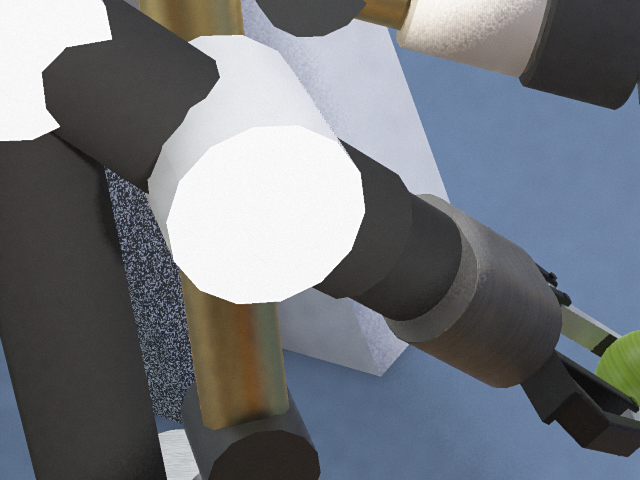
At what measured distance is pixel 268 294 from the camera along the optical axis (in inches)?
27.15

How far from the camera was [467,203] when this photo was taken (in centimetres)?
288.3

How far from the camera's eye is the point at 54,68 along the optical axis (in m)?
0.676

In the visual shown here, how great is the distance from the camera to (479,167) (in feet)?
9.677

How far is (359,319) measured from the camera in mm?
2558

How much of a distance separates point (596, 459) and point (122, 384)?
165.2 centimetres

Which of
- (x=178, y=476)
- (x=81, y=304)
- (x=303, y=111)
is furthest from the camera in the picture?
(x=178, y=476)

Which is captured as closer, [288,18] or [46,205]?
[46,205]

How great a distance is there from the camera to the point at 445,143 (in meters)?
3.035

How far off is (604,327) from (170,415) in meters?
1.827

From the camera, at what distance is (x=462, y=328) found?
758mm

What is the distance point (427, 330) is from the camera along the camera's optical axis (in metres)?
0.762

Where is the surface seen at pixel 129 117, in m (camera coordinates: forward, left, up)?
(0.677, 0.070, 0.045)

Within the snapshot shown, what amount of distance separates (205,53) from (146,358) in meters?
1.929

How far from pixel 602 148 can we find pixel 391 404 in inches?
23.40

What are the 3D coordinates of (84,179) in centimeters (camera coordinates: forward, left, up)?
(72.5, 9.3, 2.4)

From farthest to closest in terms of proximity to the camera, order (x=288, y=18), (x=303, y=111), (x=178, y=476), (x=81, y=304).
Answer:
(x=178, y=476) → (x=288, y=18) → (x=81, y=304) → (x=303, y=111)

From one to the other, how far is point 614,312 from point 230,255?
6.378ft

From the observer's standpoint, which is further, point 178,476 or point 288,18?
point 178,476

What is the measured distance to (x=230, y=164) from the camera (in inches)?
25.87

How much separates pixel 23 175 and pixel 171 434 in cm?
61.7

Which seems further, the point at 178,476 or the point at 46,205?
the point at 178,476

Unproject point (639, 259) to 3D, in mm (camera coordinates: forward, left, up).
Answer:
(2639, -458, -28)
